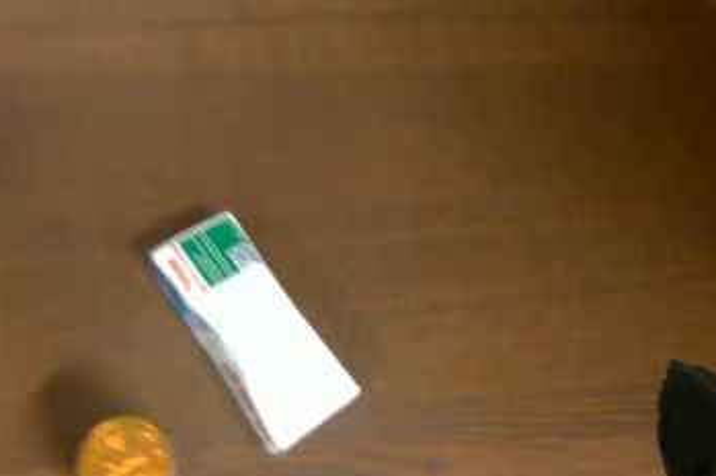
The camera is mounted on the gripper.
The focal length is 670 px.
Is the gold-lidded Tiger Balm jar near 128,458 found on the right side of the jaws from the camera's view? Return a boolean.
false

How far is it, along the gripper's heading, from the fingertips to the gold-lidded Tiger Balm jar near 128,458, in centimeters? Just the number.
13.6

